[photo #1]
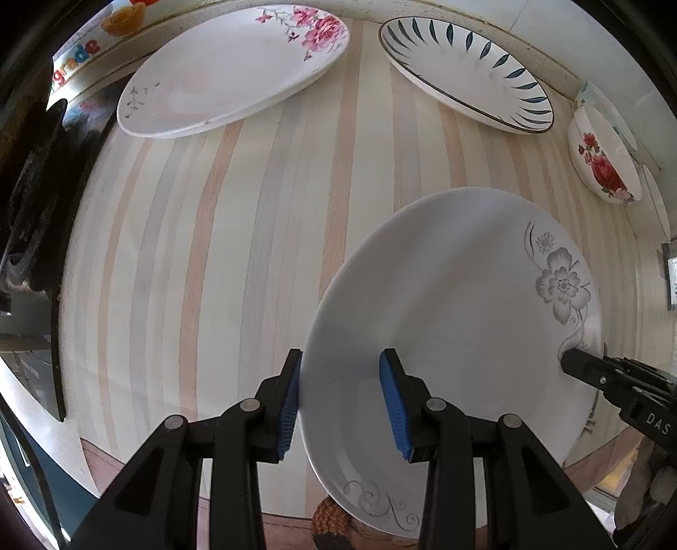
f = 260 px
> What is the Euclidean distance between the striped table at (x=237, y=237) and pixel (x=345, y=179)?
Around 9.4cm
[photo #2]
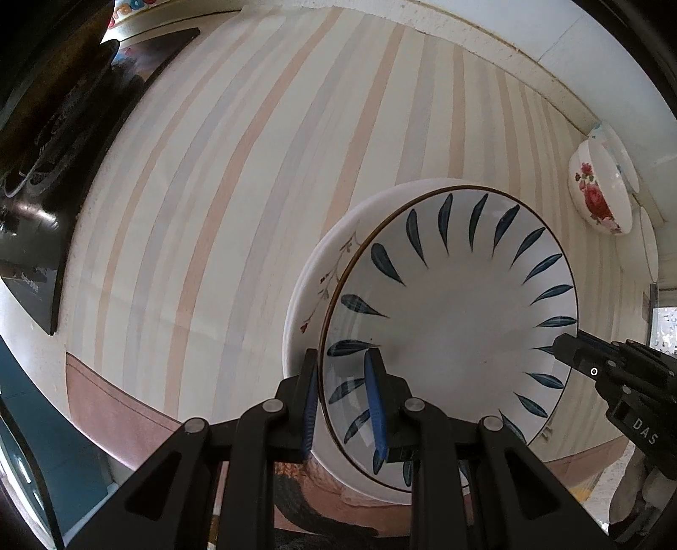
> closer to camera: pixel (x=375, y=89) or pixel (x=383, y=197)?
Pixel (x=383, y=197)
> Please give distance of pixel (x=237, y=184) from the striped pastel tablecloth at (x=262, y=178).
Around 2.0cm
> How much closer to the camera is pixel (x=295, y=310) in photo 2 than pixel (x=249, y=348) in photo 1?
5.1cm
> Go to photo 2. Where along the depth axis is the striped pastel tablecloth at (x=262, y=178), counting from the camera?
Around 17.8cm
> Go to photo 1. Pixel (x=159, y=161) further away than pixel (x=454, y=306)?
Yes
